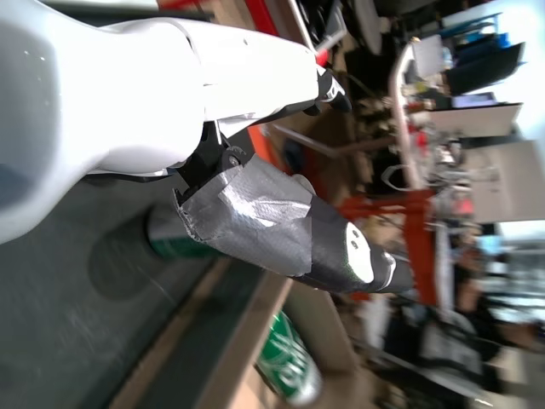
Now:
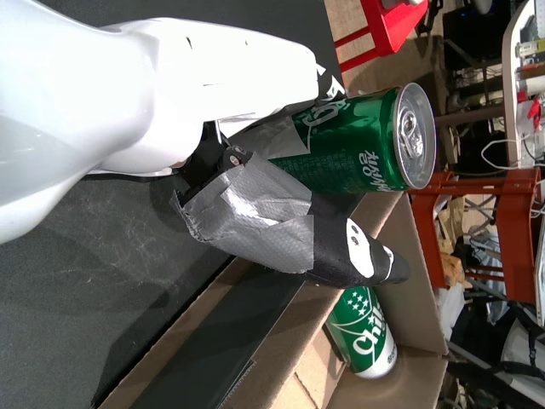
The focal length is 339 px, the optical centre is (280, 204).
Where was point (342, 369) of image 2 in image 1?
[275, 399]
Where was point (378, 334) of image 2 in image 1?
[302, 366]
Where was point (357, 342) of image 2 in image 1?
[284, 375]
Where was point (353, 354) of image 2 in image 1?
[283, 385]
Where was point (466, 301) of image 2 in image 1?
[390, 309]
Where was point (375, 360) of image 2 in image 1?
[301, 388]
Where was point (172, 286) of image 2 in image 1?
[116, 359]
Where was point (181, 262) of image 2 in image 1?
[122, 336]
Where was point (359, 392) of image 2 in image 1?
out of view
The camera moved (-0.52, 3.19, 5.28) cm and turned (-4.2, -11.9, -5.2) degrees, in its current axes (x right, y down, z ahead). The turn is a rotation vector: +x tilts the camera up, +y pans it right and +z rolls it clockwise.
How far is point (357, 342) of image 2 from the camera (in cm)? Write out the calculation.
In image 1: (284, 375)
Lens distortion: small
Without the rotation = (284, 375) rotated by (4.2, 11.9, 5.2) degrees = (340, 351)
Shift in x = 340 − 357 = -17 px
Pixels from centre = 340 − 280 = 60 px
Depth = (focal length × move right − pixels from centre × move ahead) / shift = (339 × (-0.52) − 60 × 5.28) / (-17) = (-176.28 − 316.8) / (-17) = -493.08 / (-17) = 29.0 cm
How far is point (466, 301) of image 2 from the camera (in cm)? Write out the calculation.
In image 1: (390, 309)
Lens distortion: small
Without the rotation = (390, 309) rotated by (4.2, 11.9, 5.2) degrees = (461, 304)
Shift in x = 461 − 466 = -5 px, too small to triangulate
Estimated depth ≈ 182.0 cm
